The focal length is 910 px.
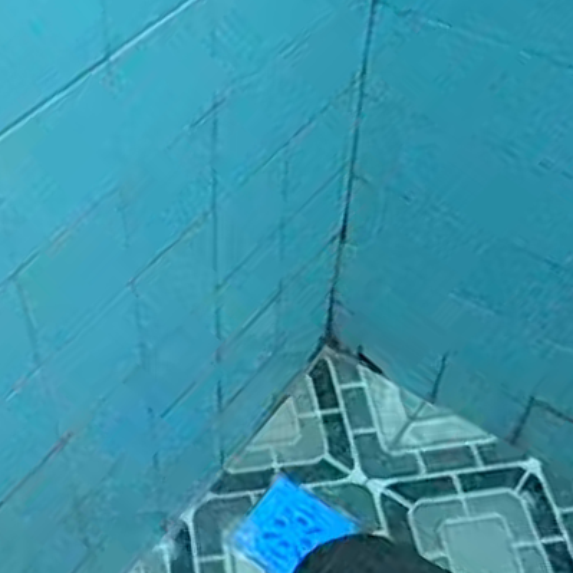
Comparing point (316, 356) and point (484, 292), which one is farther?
point (316, 356)

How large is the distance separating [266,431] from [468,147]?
0.429m

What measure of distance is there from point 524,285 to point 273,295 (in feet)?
0.923

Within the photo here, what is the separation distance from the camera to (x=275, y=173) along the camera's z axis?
1.008 m

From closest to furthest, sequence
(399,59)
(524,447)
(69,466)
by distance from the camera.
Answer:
(399,59) < (69,466) < (524,447)

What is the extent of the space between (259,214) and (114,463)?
332 mm

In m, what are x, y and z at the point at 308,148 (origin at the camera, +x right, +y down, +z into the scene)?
(0.022, -0.148, 0.985)

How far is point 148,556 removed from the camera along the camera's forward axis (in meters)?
1.017

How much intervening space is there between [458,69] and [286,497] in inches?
20.75

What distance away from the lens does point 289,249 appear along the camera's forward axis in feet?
3.502

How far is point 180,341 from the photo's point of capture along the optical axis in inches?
42.45

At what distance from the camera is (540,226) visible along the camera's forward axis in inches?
37.61

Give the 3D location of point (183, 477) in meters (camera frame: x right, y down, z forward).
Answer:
(-0.122, 0.225, 1.063)

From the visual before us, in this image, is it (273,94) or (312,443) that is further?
(312,443)

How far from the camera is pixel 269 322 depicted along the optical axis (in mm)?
1111

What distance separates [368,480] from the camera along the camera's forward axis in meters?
1.109

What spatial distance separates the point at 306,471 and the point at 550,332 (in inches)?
12.77

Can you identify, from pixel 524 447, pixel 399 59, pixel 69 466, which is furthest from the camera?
pixel 524 447

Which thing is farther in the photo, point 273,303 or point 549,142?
point 273,303

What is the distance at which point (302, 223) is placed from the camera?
1.052m

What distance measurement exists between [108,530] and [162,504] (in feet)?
0.229

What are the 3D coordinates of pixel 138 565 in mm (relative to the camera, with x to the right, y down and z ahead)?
(-166, 313, 1010)

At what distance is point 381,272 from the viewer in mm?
1082
